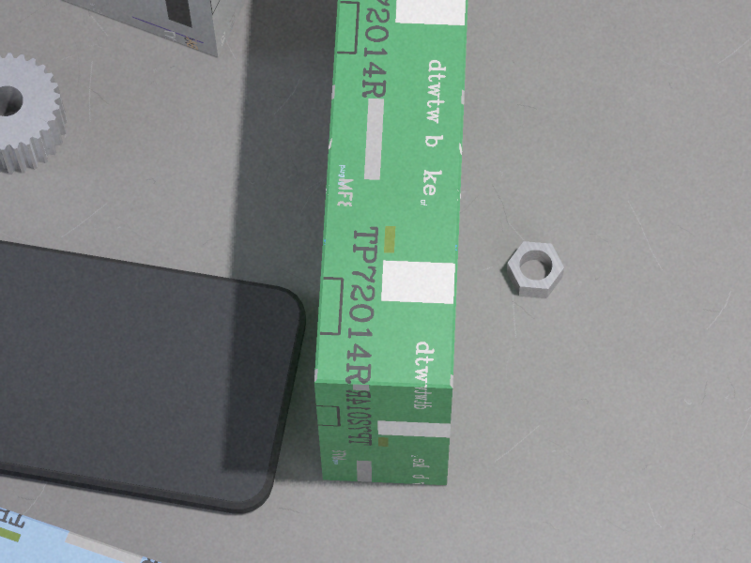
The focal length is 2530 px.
- I want to know how far the nut near x=539, y=254 is from the camera.
(a) 242.6 cm
(b) 83.0 cm
(c) 169.7 cm
(d) 118.7 cm
- b
- How far does the surface at x=631, y=18 lie from the point of view of this shot?
(a) 86.8 cm
(b) 597.1 cm
(c) 165.1 cm
(d) 314.0 cm
- a
- Give me the range from the camera to the box near x=391, y=241.
(a) 73.7 cm
(b) 40.8 cm
- a
- Depth reading at the surface at x=412, y=162?
(a) 131.1 cm
(b) 74.7 cm
- b
- What's the z-distance of the surface at x=626, y=552 from the camera?
(a) 40.4 cm
(b) 56.7 cm
(c) 79.6 cm
- c
- Depth to the surface at x=191, y=411, please.
(a) 39.0 cm
(b) 18.8 cm
(c) 80.6 cm
(d) 166.8 cm
- c
- what is distance of the surface at x=469, y=205 to the camera
(a) 84.2 cm
(b) 158.8 cm
(c) 564.9 cm
(d) 299.5 cm
- a
